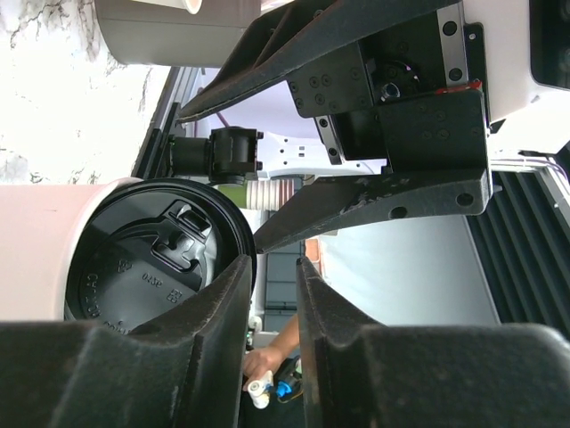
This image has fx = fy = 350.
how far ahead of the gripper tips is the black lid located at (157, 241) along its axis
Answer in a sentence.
The fingertips would draw level with the black lid located at (157, 241) after a forward move of 1.6 cm.
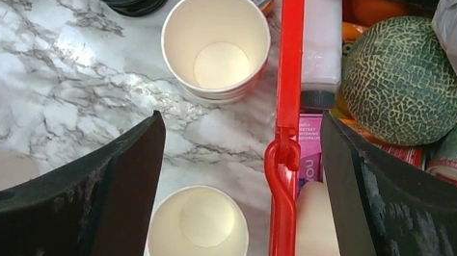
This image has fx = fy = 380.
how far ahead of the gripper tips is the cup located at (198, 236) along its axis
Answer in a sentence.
The fingertips would draw level with the cup located at (198, 236) after a forward move of 3.7 cm.
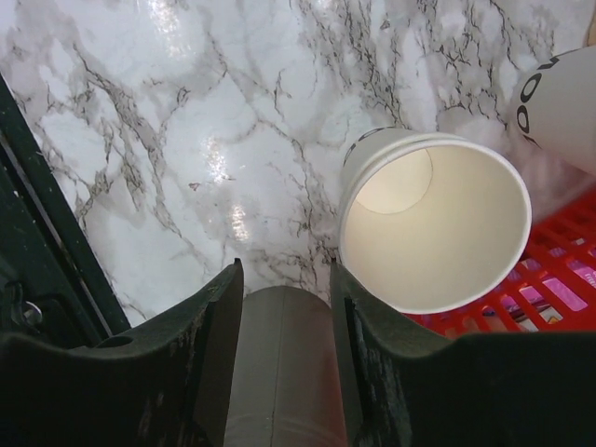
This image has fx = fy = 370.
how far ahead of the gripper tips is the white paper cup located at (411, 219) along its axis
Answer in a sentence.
The fingertips would draw level with the white paper cup located at (411, 219) after a forward move of 9.8 cm.
